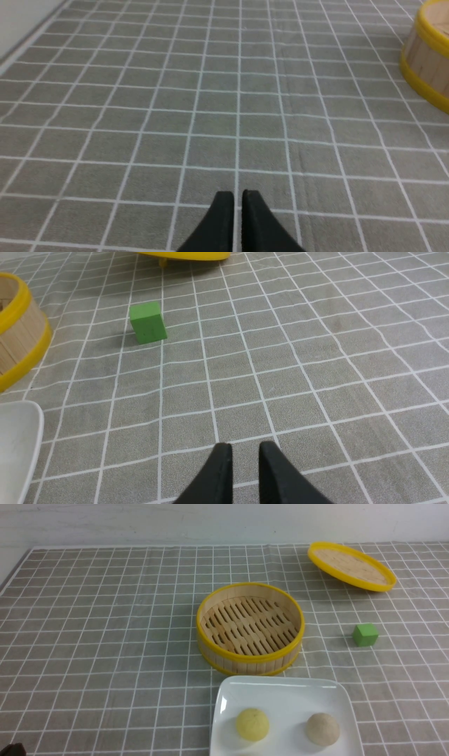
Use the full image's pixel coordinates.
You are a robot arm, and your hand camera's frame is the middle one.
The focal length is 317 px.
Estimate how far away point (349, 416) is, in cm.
27.6
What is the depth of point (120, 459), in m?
0.268
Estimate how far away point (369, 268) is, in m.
0.484
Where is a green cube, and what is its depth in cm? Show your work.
Pixel: (148, 326)
Edges: (142, 303), (152, 342)
Size in pixels = √((152 - 142)² + (342 - 303)²) = 40 px
True size ≈ 5.0 cm
Distance from the camera = focal length · true size / size in pixels = 317 · 5.0 / 40 = 39.6 cm
